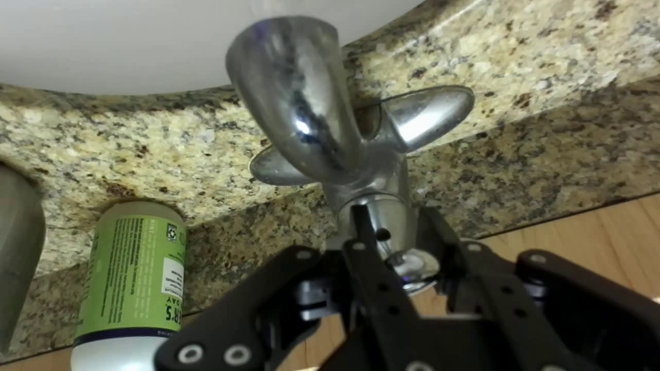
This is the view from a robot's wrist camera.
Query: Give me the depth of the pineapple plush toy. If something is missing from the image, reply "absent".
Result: absent
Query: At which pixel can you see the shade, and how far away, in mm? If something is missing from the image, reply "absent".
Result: absent
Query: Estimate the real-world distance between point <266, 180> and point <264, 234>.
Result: 56 mm
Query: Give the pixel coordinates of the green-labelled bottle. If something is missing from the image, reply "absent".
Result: <131, 279>
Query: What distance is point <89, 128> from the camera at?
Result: 231 mm
